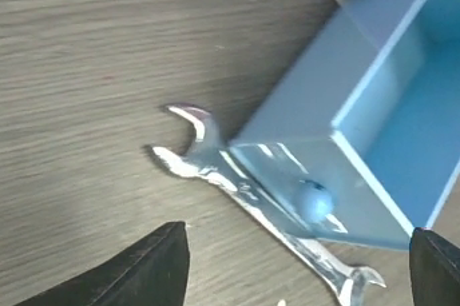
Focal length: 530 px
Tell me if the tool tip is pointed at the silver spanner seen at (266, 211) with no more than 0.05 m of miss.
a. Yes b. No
b

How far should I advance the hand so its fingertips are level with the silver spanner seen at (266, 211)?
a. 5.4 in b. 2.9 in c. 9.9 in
b

